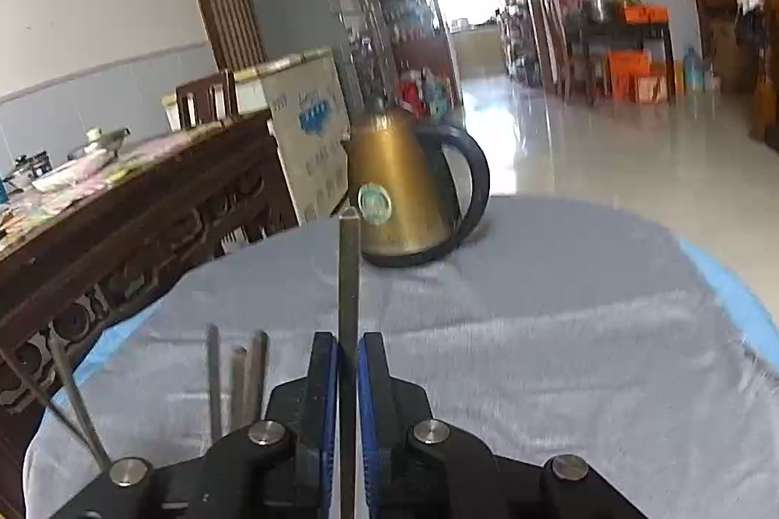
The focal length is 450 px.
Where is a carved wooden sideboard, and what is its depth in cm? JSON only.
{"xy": [116, 248], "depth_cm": 66.7}
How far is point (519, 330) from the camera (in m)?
0.447
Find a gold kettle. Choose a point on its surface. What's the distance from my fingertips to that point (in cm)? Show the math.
Where the fingertips would meet: pixel (345, 350), depth ~ 12.9 cm
Gold kettle: pixel (404, 196), depth ~ 59.3 cm
Ahead = object depth - fingertip depth = 59.3 - 12.9 = 46.4 cm
Right of the fingertips ~ 8.3 cm
Down from the fingertips ~ -7.8 cm
Total distance = sqrt(ahead**2 + right**2 + down**2) = sqrt(46.4**2 + 8.3**2 + (-7.8)**2) = 47.8 cm
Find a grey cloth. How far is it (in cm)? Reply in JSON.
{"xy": [570, 330], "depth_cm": 42.0}
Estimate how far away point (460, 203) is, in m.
0.631
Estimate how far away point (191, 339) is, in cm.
58.1
